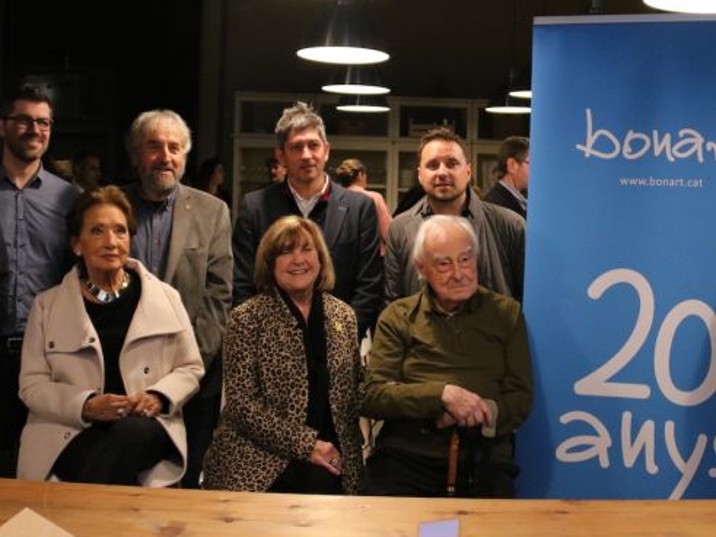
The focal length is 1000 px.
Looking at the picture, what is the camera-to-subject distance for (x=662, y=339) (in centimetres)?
319

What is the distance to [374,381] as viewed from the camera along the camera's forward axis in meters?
3.07

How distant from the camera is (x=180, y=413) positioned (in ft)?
10.5

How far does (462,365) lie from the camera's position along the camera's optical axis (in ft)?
9.97

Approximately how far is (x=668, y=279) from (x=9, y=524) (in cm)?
231

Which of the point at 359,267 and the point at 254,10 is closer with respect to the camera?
the point at 359,267

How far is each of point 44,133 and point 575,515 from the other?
7.56ft

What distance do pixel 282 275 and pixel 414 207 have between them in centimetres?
78

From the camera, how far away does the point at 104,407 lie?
9.94 feet

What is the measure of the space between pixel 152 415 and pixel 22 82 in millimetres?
6606

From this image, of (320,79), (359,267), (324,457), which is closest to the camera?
(324,457)

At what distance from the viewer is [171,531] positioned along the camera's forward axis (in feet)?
6.10

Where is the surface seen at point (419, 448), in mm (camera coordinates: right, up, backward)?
(184, -540, -3000)

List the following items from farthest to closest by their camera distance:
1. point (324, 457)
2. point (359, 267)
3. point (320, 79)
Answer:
point (320, 79) > point (359, 267) > point (324, 457)

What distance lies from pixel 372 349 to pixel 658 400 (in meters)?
0.93

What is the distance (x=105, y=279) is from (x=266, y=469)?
0.79 meters

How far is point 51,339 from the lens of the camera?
3.10m

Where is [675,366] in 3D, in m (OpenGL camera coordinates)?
(1.02, -0.32, -3.19)

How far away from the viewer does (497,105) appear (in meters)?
8.14

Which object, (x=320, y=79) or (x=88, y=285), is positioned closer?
(x=88, y=285)

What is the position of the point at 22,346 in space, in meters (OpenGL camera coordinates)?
(-1.07, -0.25, -3.20)

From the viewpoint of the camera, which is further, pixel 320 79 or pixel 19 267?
pixel 320 79

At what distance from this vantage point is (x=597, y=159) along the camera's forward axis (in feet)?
10.5
